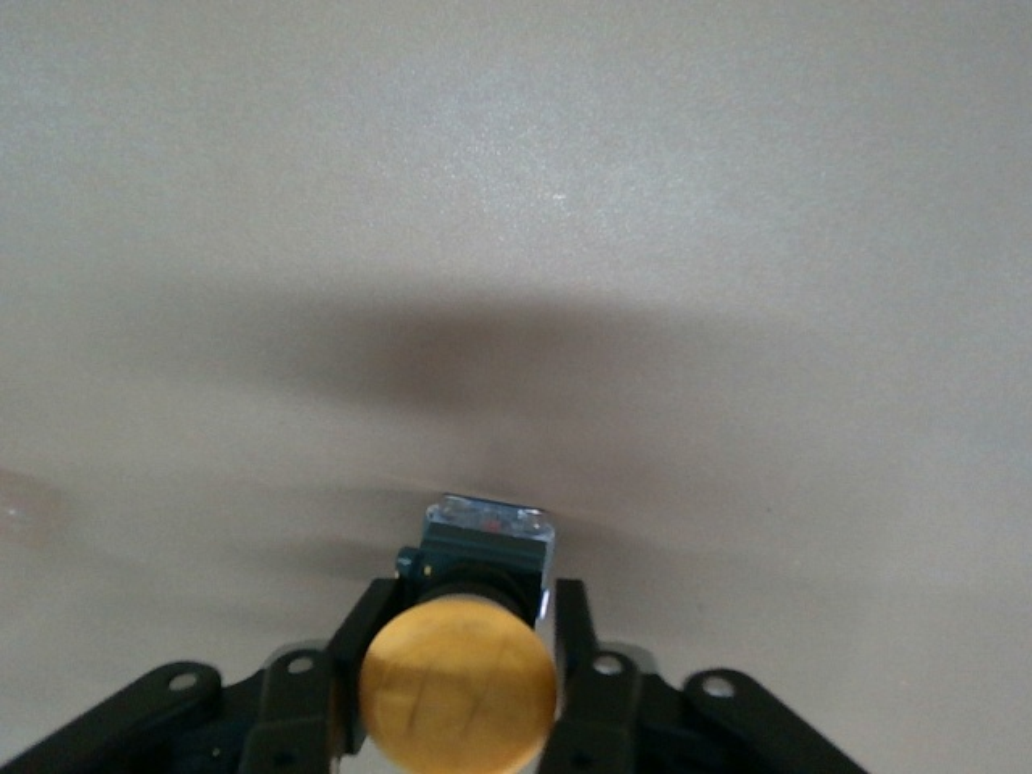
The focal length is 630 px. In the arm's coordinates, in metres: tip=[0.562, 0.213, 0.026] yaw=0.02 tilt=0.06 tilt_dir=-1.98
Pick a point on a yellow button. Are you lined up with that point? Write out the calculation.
Yellow button: at (457, 681)
Spot straight below the gripper: (479, 616)
Offset right in the image ≈ 0.000 m
Offset up in the image ≈ 0.013 m (measured parallel to the ground, though from here the point appears below the landing spot)
Image right, in the arm's axes = (cos(yaw), sin(yaw)) = (cos(0.02), sin(0.02)) = (1.000, 0.020)
Image up, in the arm's axes = (-sin(yaw), cos(yaw)) = (-0.020, 1.000)
Move = offset right * image right + offset up * image up = 0.000 * (1.000, 0.020) + 0.013 * (-0.020, 1.000) = (0.000, 0.013) m
New position = tip + move = (0.562, 0.213) + (0.000, 0.013) = (0.562, 0.226) m
Distance to move = sqrt(0.000^2 + 0.013^2) = 0.013 m
Lined up (within 0.02 m)? 0.013 < 0.02, so yes
